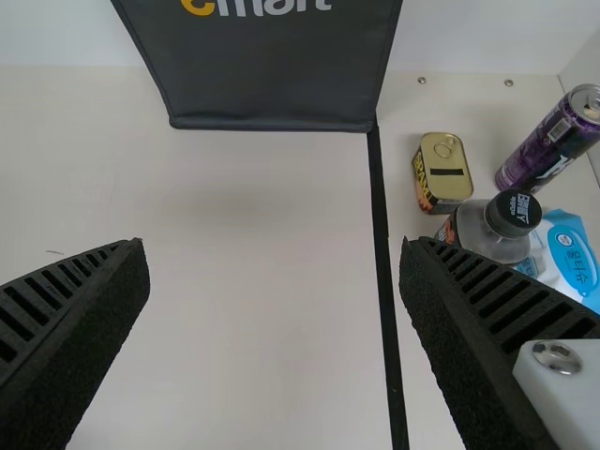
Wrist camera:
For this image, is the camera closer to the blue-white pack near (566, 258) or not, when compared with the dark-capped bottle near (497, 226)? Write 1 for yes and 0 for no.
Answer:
0
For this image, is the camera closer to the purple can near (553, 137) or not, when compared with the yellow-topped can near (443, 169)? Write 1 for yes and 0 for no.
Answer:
1
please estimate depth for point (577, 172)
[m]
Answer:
0.536 meters
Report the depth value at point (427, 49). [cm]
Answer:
58.2 centimeters
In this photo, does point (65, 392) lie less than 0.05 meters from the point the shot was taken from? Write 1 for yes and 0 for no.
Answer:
0
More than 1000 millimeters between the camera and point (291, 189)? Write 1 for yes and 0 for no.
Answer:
0
